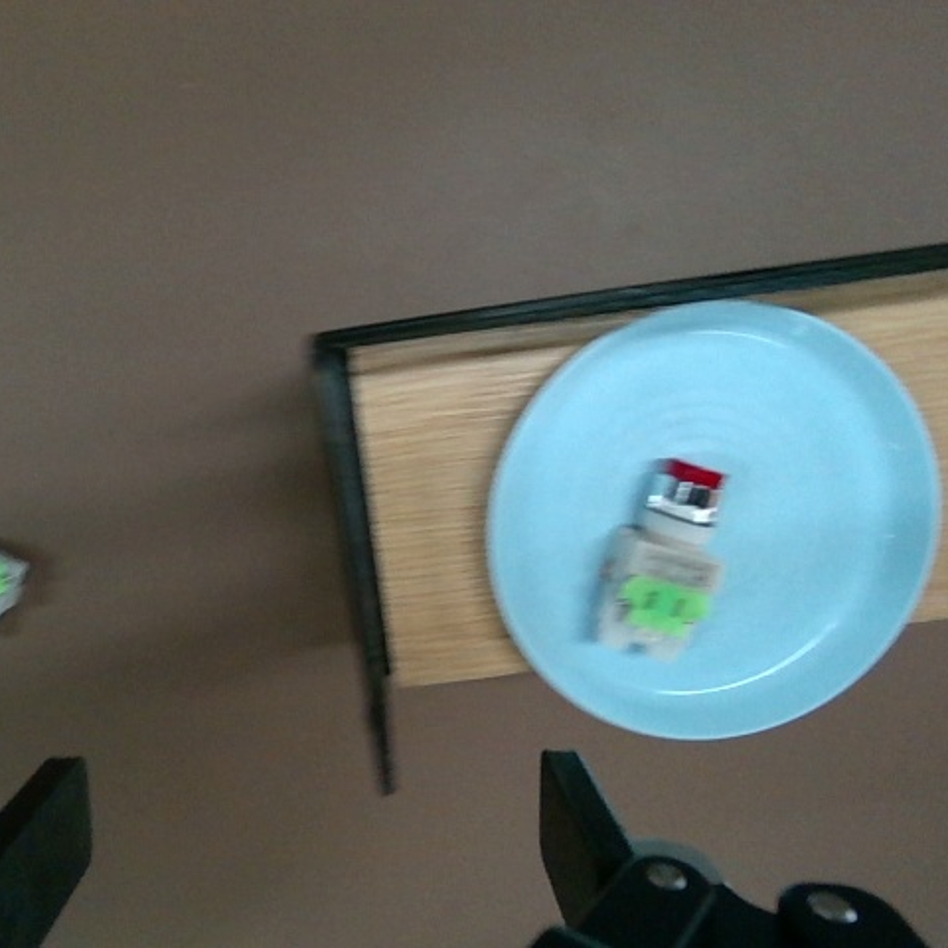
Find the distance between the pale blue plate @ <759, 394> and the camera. 0.319 m
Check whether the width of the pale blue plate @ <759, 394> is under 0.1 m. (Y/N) N
